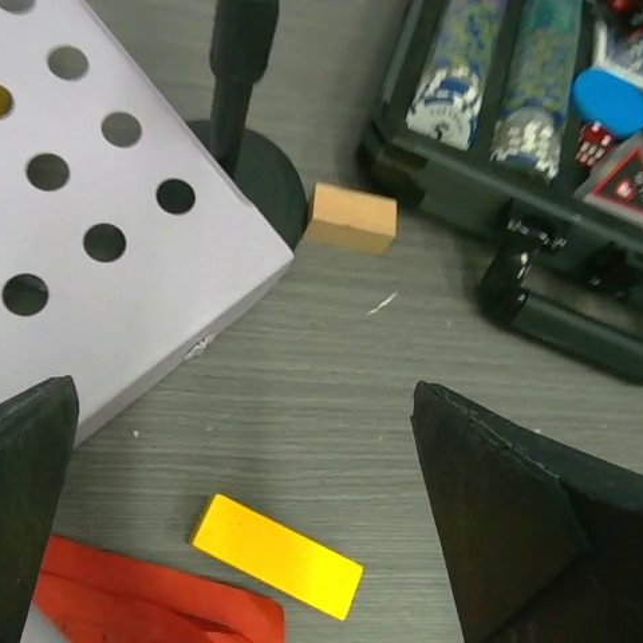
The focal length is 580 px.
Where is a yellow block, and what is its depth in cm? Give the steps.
Location: (239, 536)
Endpoints: (203, 518), (354, 594)
Size in pixels = sqrt((354 - 203)**2 + (594 - 518)**2) = 169 px
Physical size ~ 7.5 cm
Distance from the camera = focal length * physical size / size in pixels = 580 * 7.5 / 169 = 25.7 cm
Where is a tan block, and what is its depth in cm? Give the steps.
Location: (354, 215)
Endpoints: (310, 210), (396, 227)
Size in pixels = sqrt((396 - 310)**2 + (227 - 210)**2) = 88 px
Physical size ~ 5.2 cm
Distance from the camera = focal length * physical size / size in pixels = 580 * 5.2 / 88 = 34.3 cm
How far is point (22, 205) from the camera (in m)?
0.262
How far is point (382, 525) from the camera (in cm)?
29.3
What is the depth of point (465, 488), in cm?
11.3
